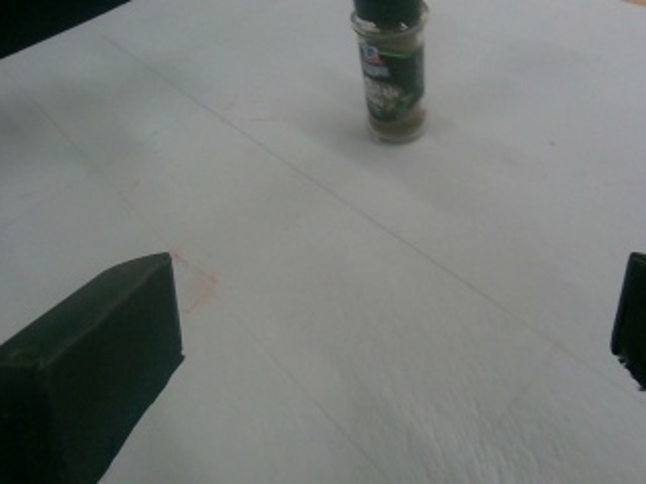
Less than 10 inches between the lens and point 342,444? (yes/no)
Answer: Yes.
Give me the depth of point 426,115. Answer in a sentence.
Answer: Point 426,115 appears at a camera distance of 11.3 inches.
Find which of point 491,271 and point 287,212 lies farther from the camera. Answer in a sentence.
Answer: Of the two, point 491,271 and point 287,212, the farther is point 287,212.
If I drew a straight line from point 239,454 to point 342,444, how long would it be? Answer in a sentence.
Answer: The straight-line distance between point 239,454 and point 342,444 is 1.8 inches.
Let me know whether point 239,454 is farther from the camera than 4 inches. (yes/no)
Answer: Yes.
